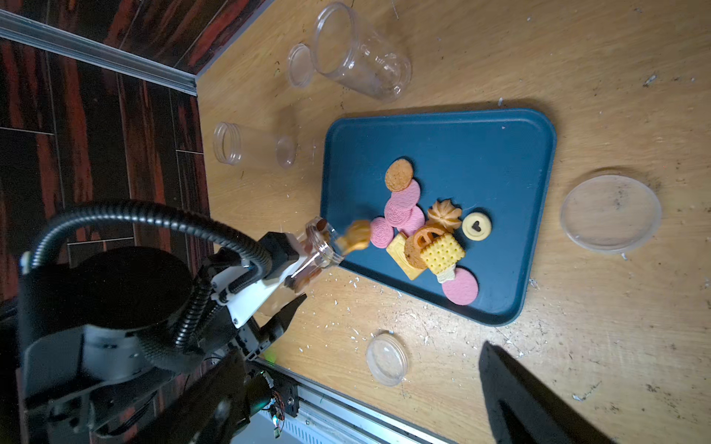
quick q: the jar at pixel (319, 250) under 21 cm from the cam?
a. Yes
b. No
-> b.
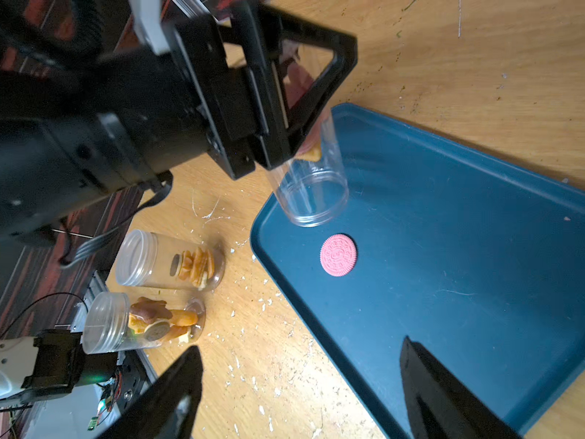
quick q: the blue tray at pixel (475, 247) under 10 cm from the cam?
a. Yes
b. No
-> b.
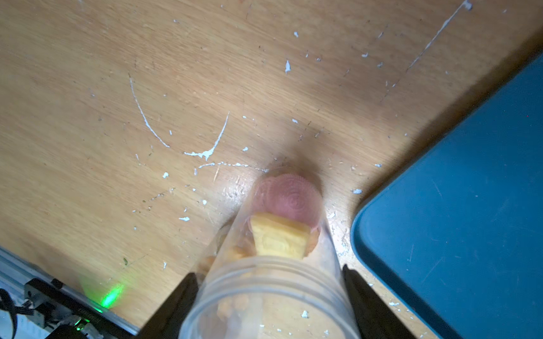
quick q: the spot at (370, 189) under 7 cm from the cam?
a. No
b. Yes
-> a.
